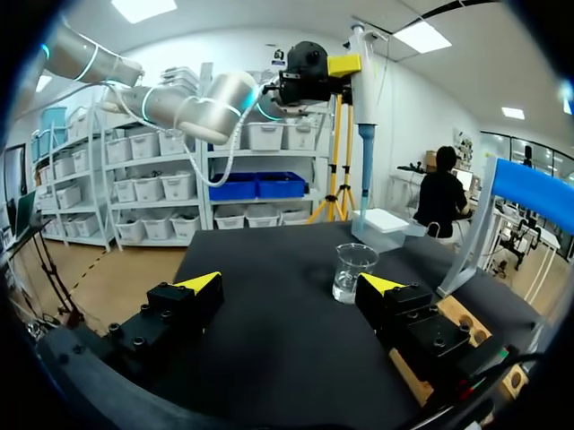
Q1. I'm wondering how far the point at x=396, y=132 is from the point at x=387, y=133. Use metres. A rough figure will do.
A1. Around 0.2 m

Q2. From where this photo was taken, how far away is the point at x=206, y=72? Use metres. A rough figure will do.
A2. Around 1.2 m

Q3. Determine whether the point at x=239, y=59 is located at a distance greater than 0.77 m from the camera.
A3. Yep

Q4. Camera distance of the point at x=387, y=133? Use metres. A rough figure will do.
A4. Around 2.3 m

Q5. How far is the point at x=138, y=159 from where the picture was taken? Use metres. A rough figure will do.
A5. Around 1.3 m

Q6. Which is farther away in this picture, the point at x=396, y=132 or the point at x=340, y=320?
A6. The point at x=396, y=132

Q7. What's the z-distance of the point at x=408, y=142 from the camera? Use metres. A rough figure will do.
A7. Around 2.4 m

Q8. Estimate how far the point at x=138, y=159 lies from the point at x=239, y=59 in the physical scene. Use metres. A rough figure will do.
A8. Around 1.6 m

